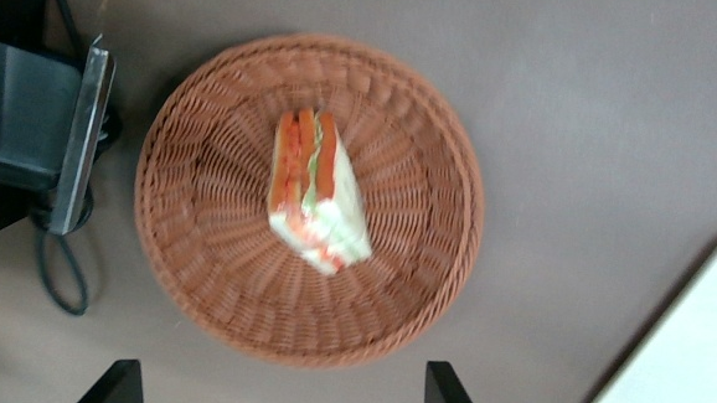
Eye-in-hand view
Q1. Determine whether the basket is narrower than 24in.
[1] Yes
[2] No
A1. 1

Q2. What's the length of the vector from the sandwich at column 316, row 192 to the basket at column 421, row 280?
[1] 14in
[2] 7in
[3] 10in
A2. 2

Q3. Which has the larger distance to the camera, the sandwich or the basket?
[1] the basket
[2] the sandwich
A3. 1

